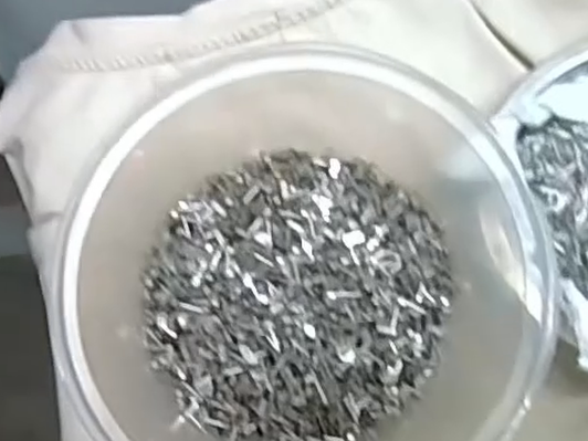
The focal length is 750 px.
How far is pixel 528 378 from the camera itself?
20.7cm

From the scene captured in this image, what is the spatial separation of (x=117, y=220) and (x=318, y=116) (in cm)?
8.8

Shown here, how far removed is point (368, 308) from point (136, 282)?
0.081 meters

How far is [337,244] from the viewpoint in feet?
0.833

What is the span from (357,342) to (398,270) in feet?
0.091

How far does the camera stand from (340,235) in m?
0.256

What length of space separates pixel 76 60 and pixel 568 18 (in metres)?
0.199

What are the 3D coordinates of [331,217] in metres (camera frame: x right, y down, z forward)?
(0.012, -0.001, 0.258)

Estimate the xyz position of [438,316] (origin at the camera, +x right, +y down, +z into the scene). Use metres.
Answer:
(0.048, 0.033, 0.261)

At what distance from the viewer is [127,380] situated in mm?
251

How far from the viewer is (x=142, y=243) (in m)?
0.261

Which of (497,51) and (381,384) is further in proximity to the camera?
(497,51)

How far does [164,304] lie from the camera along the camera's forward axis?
0.257 m

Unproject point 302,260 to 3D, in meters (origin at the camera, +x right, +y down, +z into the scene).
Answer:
(0.002, 0.013, 0.249)

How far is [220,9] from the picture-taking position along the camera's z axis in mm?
307

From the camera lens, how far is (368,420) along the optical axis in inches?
10.32

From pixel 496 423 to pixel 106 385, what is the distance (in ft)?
0.413

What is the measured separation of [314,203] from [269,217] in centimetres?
1.7

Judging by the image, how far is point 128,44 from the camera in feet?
1.008
